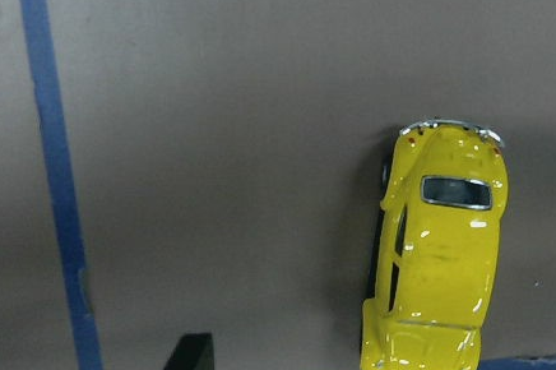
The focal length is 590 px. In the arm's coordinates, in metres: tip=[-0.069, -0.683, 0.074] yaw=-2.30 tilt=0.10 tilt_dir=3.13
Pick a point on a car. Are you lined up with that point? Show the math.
Car: pixel (445, 185)
Going straight down, the gripper lands at: (360, 246)
Gap right in the image ~ 0.026 m
Gap up in the image ~ 0.033 m
Image right, in the arm's axes = (cos(yaw), sin(yaw)) = (cos(-2.30), sin(-2.30)) = (-0.666, -0.746)
Image up, in the arm's axes = (-sin(yaw), cos(yaw)) = (0.746, -0.666)
Move = gap right * image right + gap up * image up = 0.026 * (-0.666, -0.746) + 0.033 * (0.746, -0.666) = (0.007, -0.041) m
New position = tip + move = (-0.069, -0.683) + (0.007, -0.041) = (-0.062, -0.724) m
Length of the move = sqrt(0.007**2 + (-0.041)**2) = 0.042 m
Lined up (within 0.02 m)? 0.042 >= 0.02, so no
